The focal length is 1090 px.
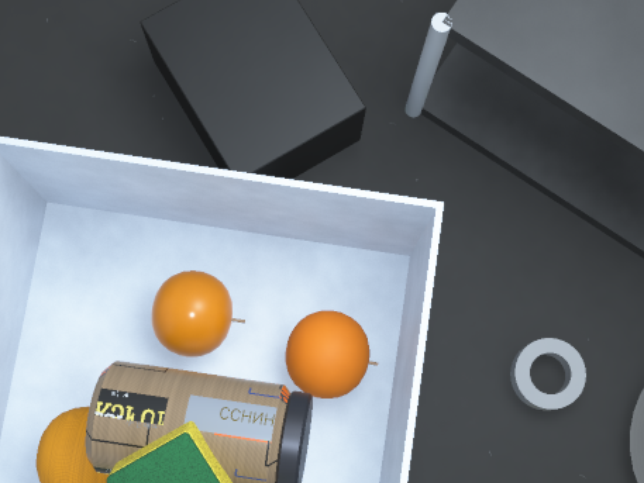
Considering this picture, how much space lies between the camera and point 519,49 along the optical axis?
714mm

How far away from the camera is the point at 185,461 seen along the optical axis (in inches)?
26.56

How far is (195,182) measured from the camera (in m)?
0.729

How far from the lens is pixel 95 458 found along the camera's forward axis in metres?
0.712

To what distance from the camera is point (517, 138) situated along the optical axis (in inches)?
34.38

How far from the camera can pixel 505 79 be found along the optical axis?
883 millimetres

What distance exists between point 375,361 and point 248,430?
0.175 meters

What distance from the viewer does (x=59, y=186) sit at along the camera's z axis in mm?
804

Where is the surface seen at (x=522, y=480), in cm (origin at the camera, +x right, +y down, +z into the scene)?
(15.4, 18.4, 83.5)

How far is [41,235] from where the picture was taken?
2.826ft

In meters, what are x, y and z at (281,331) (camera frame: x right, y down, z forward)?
(-0.032, 0.070, 0.850)

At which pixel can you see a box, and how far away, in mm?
(255, 73), 807 mm
